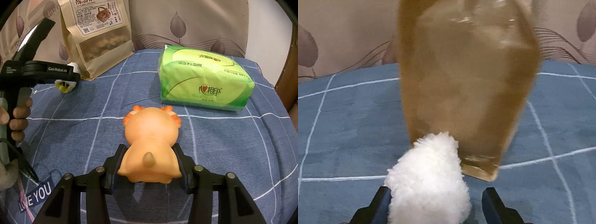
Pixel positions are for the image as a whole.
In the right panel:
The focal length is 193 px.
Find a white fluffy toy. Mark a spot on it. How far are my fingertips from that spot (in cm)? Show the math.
Where the fingertips would meet: pixel (436, 188), depth ≈ 13.1 cm
White fluffy toy: pixel (429, 187), depth ≈ 10.8 cm
Forward = object depth - fingertip depth = 10.8 - 13.1 = -2.3 cm
Right of the fingertips ≈ -0.4 cm
Down from the fingertips ≈ -0.7 cm
Total distance = √(forward² + right² + down²) = √((-2.3)² + (-0.4)² + (-0.7)²) = 2.4 cm
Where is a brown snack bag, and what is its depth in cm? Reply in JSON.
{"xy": [465, 53], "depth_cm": 7.5}
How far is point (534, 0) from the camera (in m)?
0.182
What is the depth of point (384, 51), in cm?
24.0
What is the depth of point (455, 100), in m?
0.097
